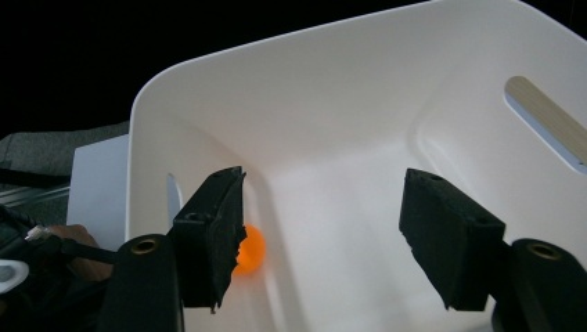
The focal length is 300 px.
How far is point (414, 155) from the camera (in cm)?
30.8
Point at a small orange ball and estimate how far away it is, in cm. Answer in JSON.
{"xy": [251, 249], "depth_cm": 25.6}
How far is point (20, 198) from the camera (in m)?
1.111
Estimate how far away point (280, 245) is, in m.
0.273
